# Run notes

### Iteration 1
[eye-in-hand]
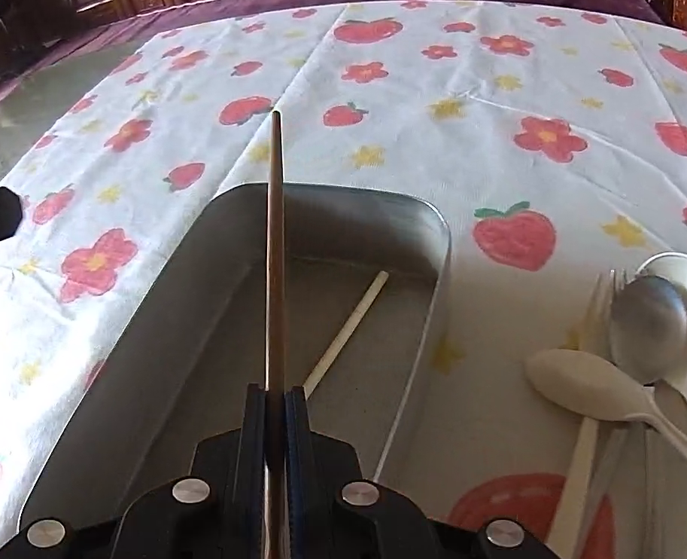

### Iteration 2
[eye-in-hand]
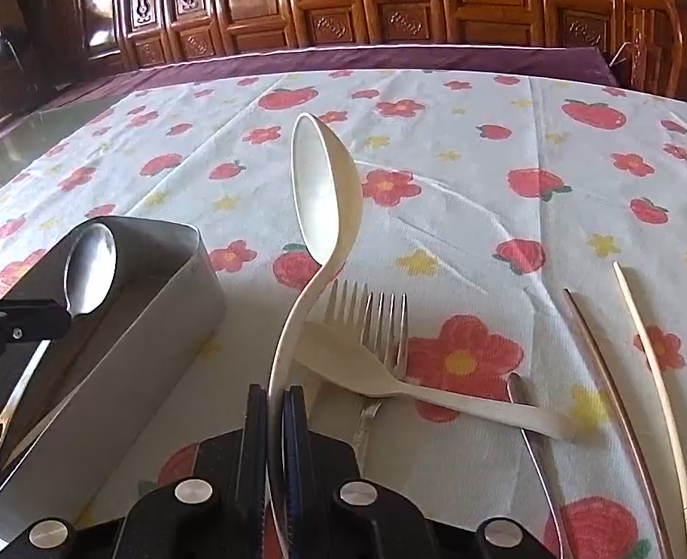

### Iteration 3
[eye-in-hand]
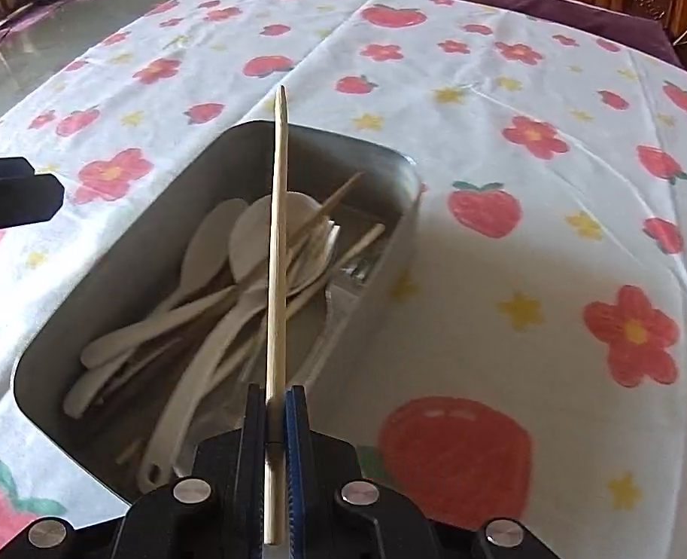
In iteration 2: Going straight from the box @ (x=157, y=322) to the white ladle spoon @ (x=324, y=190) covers 12 cm.
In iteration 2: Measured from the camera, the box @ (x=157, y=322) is 22 cm away.
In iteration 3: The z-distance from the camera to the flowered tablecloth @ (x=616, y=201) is 30 cm.
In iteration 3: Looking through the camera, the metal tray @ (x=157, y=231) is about 23 cm away.
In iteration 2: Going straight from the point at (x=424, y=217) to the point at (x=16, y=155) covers 74 cm.
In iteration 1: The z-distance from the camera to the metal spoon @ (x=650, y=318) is 18 cm.
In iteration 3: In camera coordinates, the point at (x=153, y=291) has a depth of 24 cm.
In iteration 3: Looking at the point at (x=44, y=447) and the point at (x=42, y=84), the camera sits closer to the point at (x=44, y=447).
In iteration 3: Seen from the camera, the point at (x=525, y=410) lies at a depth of 21 cm.
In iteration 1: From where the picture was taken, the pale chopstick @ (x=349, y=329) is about 23 cm away.
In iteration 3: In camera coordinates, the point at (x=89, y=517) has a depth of 17 cm.
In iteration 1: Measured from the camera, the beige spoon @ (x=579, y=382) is 19 cm away.
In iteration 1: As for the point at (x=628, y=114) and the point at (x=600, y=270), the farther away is the point at (x=628, y=114).
